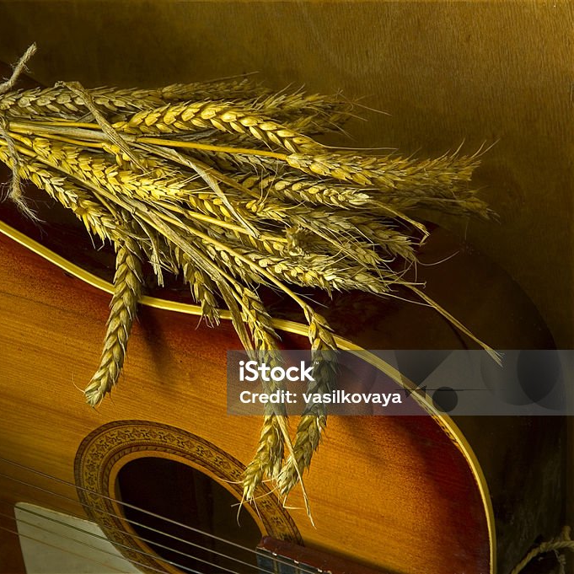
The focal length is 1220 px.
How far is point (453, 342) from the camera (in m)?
0.648
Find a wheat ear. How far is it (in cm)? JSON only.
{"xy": [117, 319], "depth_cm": 66.5}
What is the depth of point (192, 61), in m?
0.860
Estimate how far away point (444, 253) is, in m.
0.681
